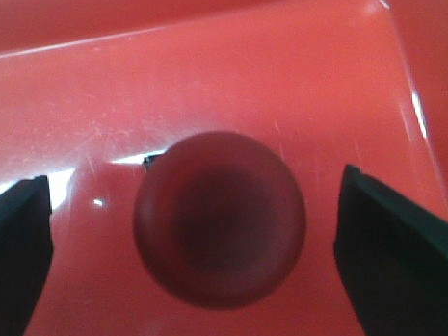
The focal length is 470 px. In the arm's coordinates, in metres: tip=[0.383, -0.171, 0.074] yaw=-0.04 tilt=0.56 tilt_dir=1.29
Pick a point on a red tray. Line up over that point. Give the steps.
Red tray: pixel (331, 33)
Where the gripper would land: (184, 230)
Offset right in the picture ≈ 0.060 m
Offset up in the picture ≈ 0.071 m
Picture right, in the arm's axes = (cos(yaw), sin(yaw)) = (cos(-0.04), sin(-0.04)) = (0.999, -0.040)
Picture up, in the arm's axes = (-sin(yaw), cos(yaw)) = (0.040, 0.999)
Move = offset right × picture right + offset up × picture up = 0.060 × (0.999, -0.040) + 0.071 × (0.040, 0.999) = (0.063, 0.069) m
Goal = tip + move = (0.383, -0.171) + (0.063, 0.069) = (0.446, -0.102) m
Length of the move = √(0.063² + 0.069²) = 0.093 m
Lined up before moving (within 0.02 m)? 0.093 ≥ 0.02, so no
